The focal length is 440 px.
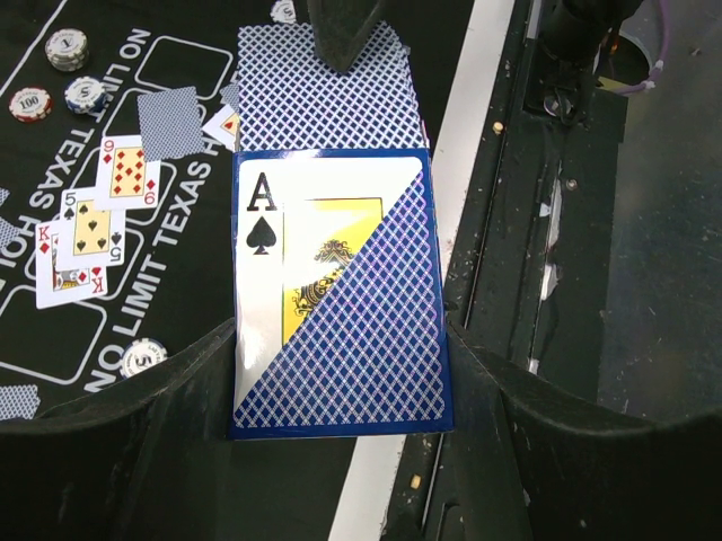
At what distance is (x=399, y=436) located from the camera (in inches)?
1.30

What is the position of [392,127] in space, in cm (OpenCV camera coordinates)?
(1.0, -5.1, 15.3)

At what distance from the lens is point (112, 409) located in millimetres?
73

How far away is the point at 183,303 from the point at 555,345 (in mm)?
343

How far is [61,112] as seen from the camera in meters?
0.466

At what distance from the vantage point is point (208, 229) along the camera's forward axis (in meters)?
0.428

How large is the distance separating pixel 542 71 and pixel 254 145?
47.4cm

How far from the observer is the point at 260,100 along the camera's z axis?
156mm

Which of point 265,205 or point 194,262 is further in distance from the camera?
point 194,262

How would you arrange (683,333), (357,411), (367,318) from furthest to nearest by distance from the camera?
1. (683,333)
2. (367,318)
3. (357,411)

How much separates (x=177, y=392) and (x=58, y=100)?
52.8cm

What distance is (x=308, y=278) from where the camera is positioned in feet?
0.436

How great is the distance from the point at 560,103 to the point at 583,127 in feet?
0.127

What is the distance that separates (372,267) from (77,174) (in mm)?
437

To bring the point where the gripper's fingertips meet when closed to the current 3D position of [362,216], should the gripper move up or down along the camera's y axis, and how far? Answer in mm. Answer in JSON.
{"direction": "up", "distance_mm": 37}

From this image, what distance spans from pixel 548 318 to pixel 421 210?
31.8 cm

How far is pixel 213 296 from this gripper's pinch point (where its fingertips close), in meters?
0.289

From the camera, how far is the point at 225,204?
1.437 ft

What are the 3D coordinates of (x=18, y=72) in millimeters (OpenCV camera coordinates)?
(-379, -223, 480)

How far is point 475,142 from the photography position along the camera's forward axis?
0.478 meters

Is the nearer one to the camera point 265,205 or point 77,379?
point 265,205

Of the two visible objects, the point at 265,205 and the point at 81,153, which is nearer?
the point at 265,205

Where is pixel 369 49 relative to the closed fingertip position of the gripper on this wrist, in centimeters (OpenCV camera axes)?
(0.8, -10.5, 1.8)

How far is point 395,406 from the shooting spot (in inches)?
3.12

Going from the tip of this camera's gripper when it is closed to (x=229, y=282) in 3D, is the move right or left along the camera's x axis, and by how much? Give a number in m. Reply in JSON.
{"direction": "left", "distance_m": 0.119}

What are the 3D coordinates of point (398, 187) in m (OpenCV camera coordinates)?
(0.011, -0.029, 0.143)

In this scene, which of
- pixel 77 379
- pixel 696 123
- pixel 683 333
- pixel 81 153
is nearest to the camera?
pixel 77 379
